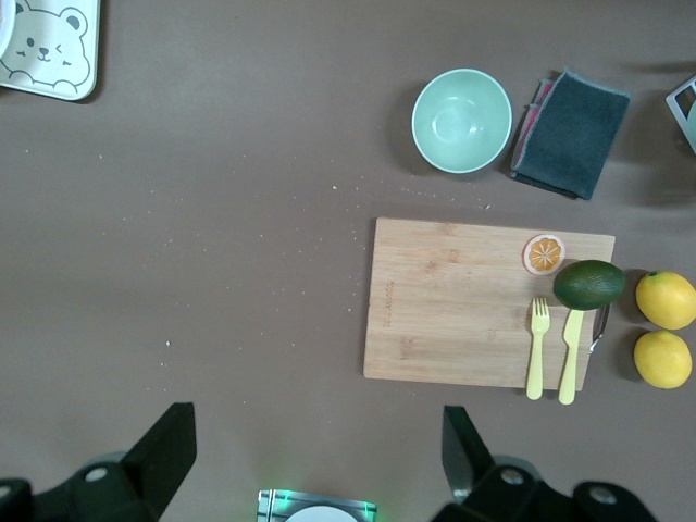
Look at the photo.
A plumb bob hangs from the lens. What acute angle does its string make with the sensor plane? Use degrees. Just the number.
77

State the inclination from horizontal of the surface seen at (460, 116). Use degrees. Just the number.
13

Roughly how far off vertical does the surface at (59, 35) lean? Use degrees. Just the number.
87

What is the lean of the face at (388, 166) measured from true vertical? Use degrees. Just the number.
90

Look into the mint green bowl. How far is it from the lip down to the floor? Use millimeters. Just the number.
39

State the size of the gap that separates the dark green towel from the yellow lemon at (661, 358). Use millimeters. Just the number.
213

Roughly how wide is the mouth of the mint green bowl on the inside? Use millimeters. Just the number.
108

